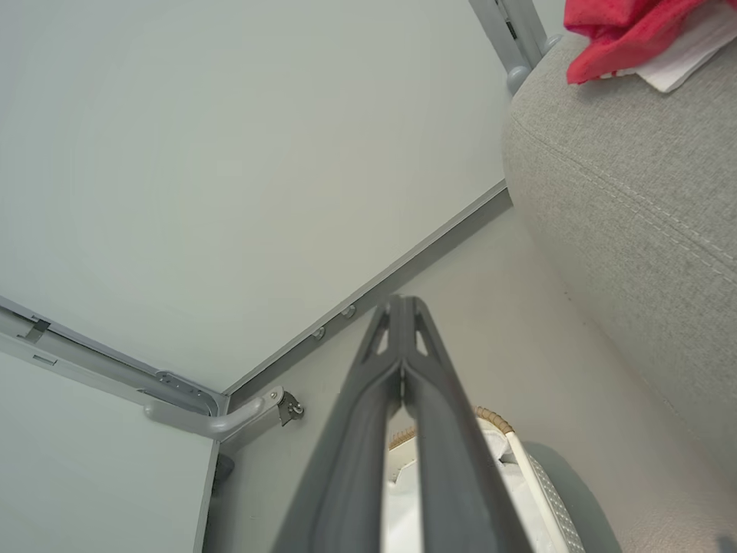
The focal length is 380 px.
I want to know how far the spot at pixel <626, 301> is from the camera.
9.5 in
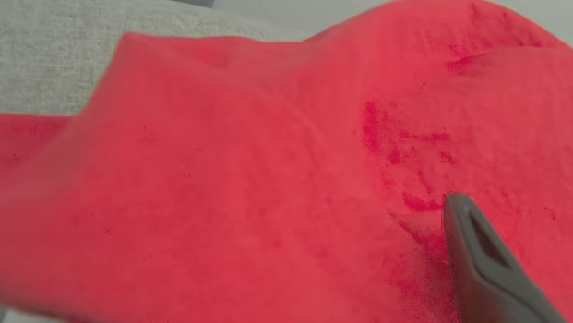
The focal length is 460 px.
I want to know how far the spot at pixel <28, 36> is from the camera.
7.3 in
